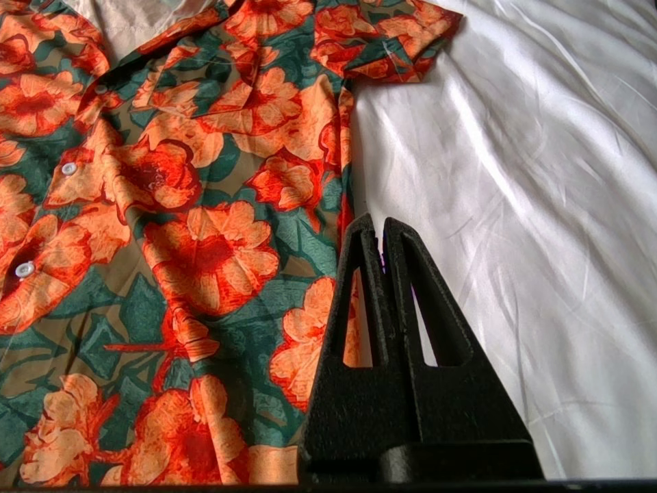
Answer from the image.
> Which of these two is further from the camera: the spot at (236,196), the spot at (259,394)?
spot at (236,196)
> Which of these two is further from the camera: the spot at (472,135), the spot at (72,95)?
spot at (72,95)
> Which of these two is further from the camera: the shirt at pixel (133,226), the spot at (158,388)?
shirt at pixel (133,226)
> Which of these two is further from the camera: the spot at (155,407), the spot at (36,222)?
spot at (36,222)
